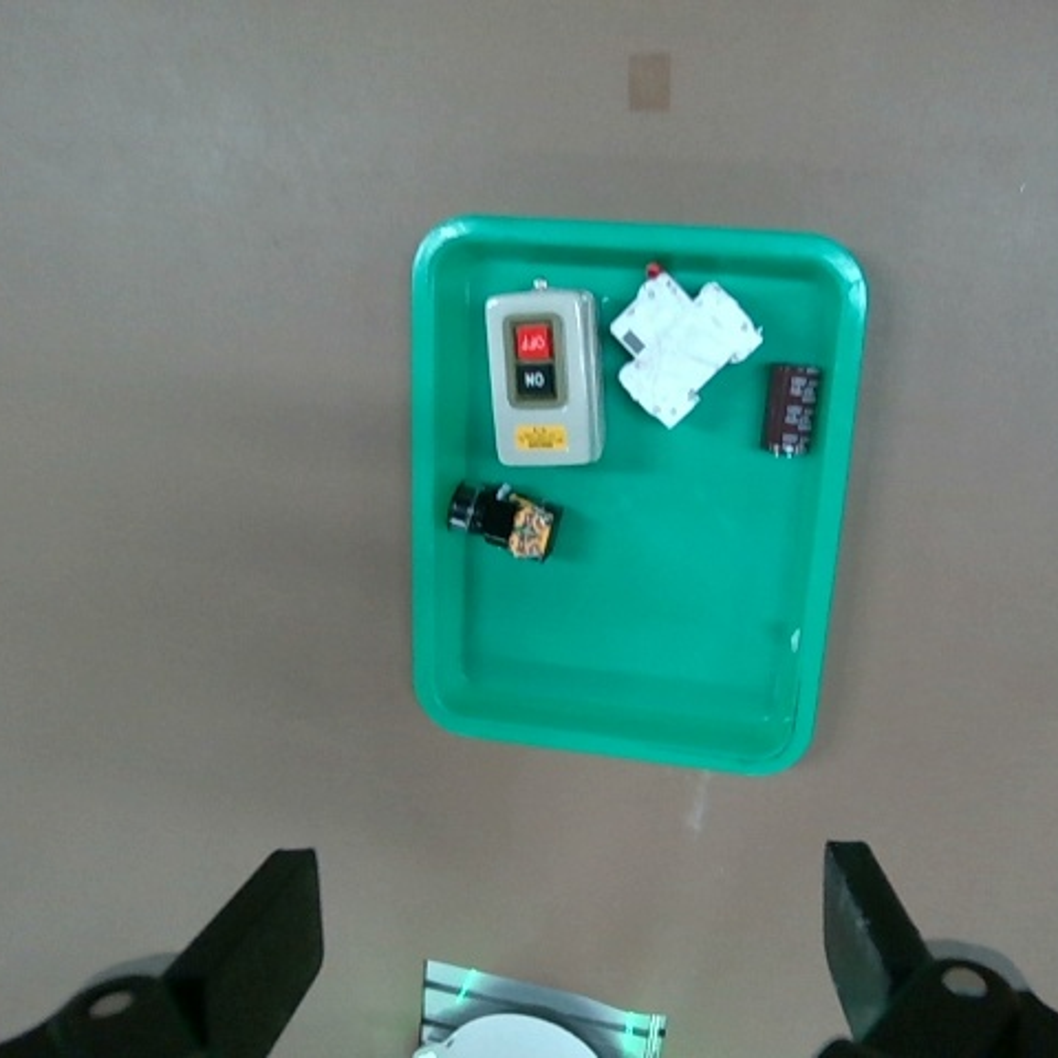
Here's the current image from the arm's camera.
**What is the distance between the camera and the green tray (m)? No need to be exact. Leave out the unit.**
0.57

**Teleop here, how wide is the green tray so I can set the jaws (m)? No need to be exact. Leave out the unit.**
0.26

